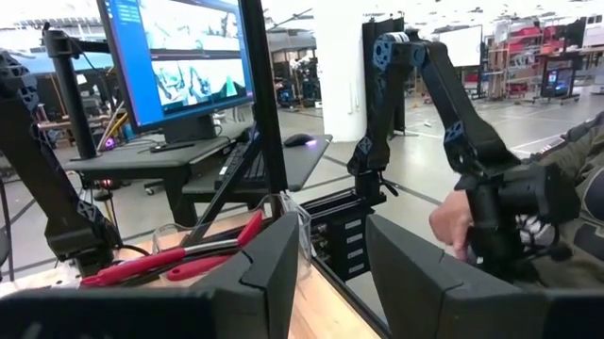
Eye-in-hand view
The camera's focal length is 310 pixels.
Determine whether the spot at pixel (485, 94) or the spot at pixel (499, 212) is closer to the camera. The spot at pixel (499, 212).
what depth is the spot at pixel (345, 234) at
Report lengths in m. ~0.74 metres.
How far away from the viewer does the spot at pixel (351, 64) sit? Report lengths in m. ~3.89 metres.
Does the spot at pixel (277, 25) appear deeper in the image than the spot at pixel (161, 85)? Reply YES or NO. YES.
